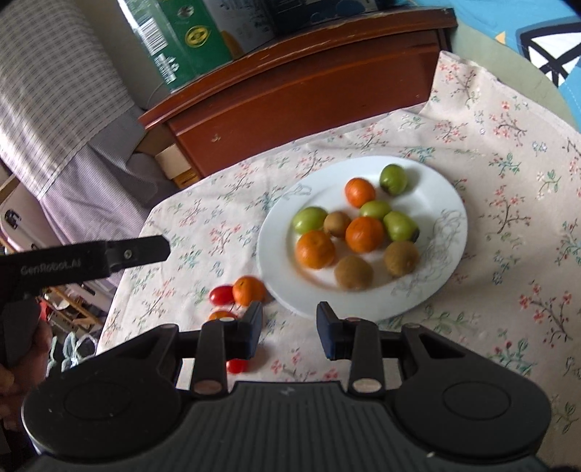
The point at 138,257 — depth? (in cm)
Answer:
16.1 centimetres
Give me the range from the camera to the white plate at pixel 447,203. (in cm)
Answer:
21.9 centimetres
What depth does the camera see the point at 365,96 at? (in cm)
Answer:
33.7 centimetres
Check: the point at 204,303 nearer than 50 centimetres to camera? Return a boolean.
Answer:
true
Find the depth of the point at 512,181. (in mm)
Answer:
209 millimetres
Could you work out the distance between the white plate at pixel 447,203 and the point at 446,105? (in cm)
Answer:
19.5 centimetres
